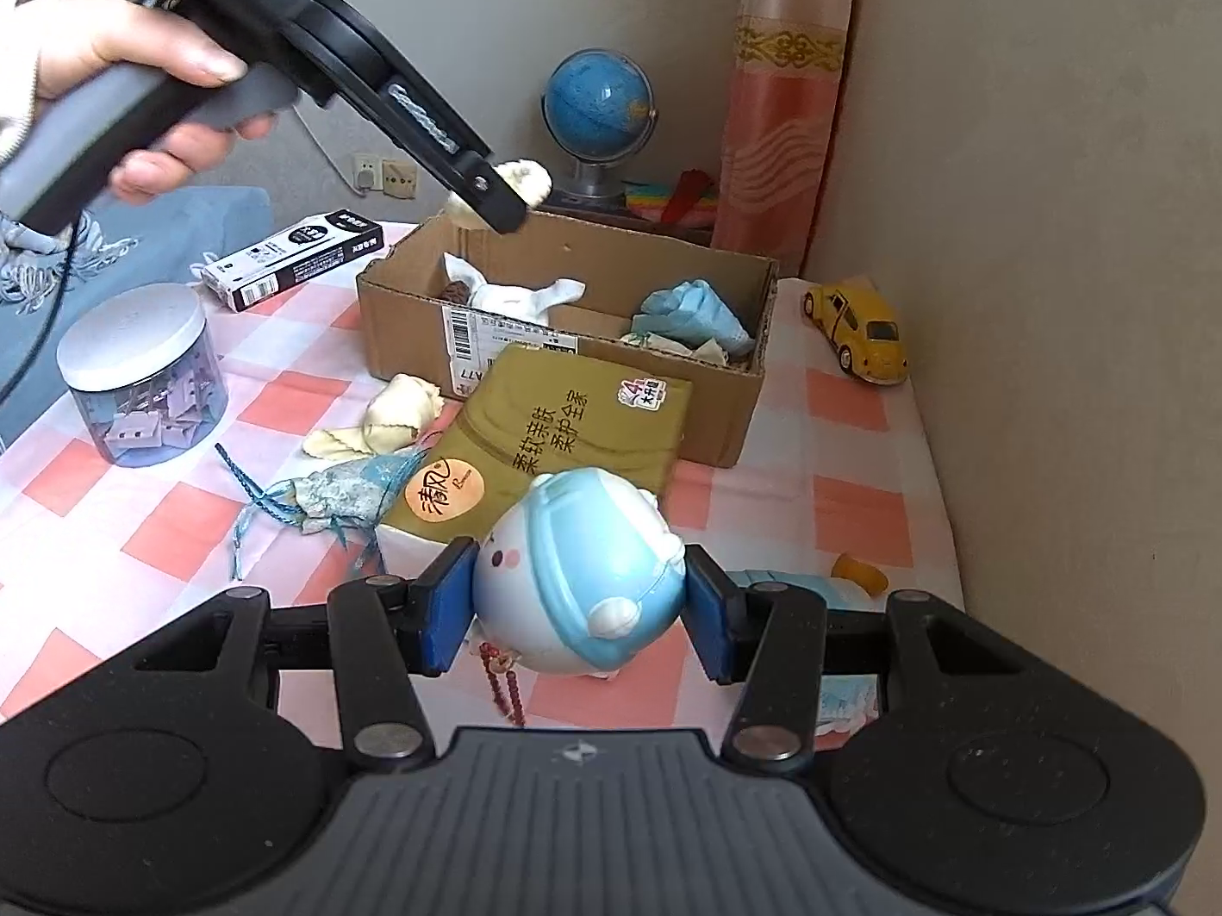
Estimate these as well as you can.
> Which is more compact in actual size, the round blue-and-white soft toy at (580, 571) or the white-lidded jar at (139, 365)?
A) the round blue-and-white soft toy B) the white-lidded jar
A
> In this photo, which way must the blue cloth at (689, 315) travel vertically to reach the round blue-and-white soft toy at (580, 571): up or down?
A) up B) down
B
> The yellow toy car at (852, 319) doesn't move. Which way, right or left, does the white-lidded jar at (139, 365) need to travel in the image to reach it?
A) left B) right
B
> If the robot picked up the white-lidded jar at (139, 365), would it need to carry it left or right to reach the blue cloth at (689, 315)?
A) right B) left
A
